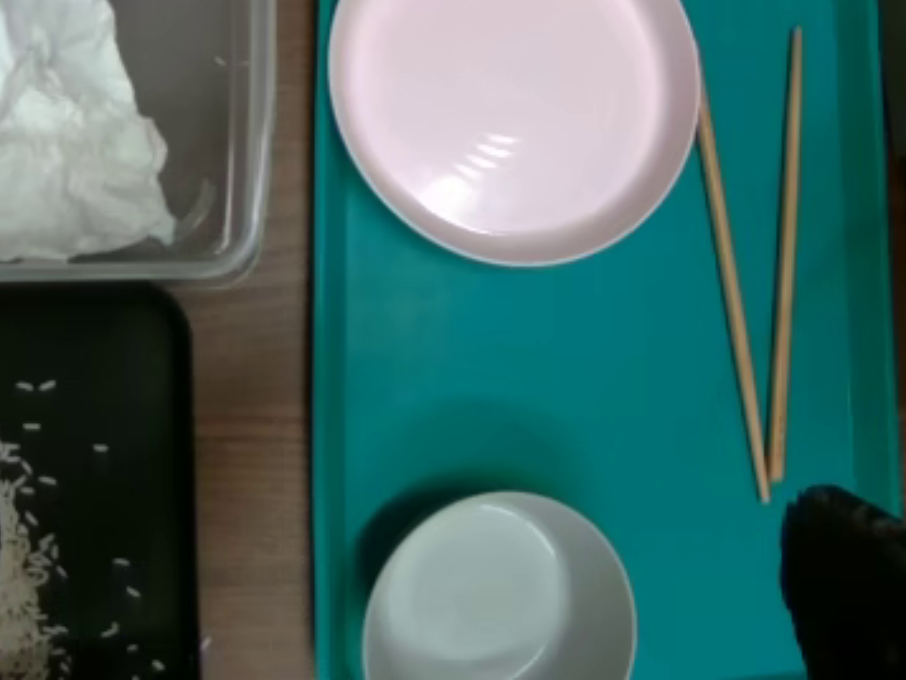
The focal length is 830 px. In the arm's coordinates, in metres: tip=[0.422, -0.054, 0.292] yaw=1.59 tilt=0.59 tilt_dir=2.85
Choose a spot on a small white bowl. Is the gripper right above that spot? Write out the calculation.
Small white bowl: pixel (501, 602)
Going straight down, the gripper lands at: (261, 361)
Error right in the image ≈ 0.115 m
Error up in the image ≈ -0.113 m
Image right, in the arm's axes = (cos(yaw), sin(yaw)) = (cos(1.59), sin(1.59)) = (-0.019, 1.000)
Image up, in the arm's axes = (-sin(yaw), cos(yaw)) = (-1.000, -0.019)
Move = error right × image right + error up × image up = 0.115 × (-0.019, 1.000) + (-0.113) × (-1.000, -0.019) = (0.111, 0.117) m
New position = tip + move = (0.422, -0.054) + (0.111, 0.117) = (0.533, 0.063) m
Length of the move = √(0.111² + 0.117²) = 0.161 m
Lined up (within 0.02 m)? 0.161 ≥ 0.02, so no
